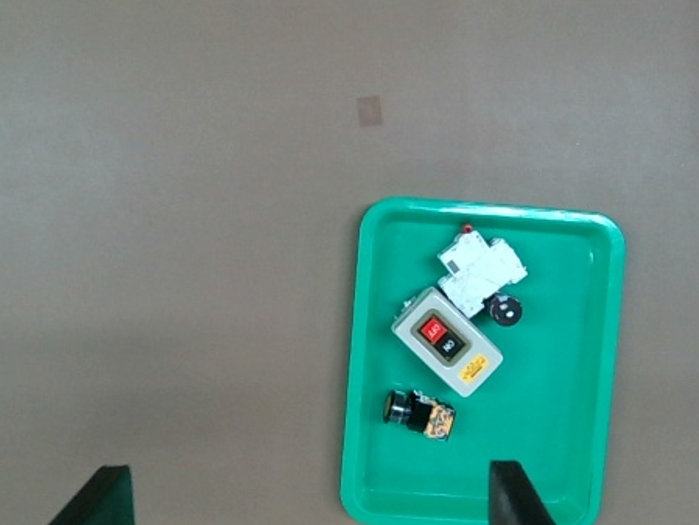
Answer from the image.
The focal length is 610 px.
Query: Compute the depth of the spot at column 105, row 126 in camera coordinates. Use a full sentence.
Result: The spot at column 105, row 126 has a depth from the camera of 24.0 inches.
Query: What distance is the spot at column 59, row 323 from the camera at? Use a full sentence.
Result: Measured from the camera, the spot at column 59, row 323 is 24.6 inches away.
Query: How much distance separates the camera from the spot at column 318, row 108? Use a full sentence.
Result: By my estimate, the spot at column 318, row 108 is 23.9 inches from the camera.
